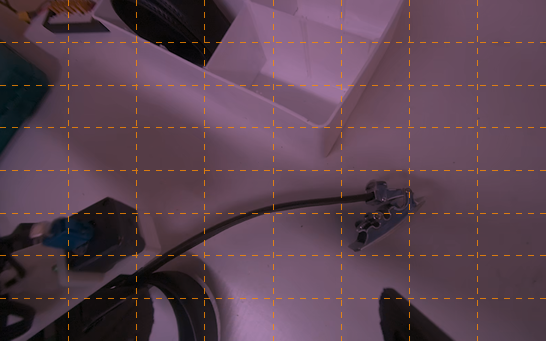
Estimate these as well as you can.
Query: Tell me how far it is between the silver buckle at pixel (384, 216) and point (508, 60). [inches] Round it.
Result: 8
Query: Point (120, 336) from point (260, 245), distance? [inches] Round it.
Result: 7
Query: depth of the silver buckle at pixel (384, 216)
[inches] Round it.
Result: 9
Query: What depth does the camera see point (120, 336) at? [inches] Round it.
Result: 3
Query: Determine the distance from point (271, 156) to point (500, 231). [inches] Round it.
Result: 8
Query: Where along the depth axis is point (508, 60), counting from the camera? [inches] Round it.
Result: 9
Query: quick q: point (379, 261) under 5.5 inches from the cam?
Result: No
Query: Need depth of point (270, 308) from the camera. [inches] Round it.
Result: 9
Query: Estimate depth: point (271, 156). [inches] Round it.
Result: 10
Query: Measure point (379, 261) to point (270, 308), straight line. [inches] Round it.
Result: 4
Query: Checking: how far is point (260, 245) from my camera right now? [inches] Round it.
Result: 9
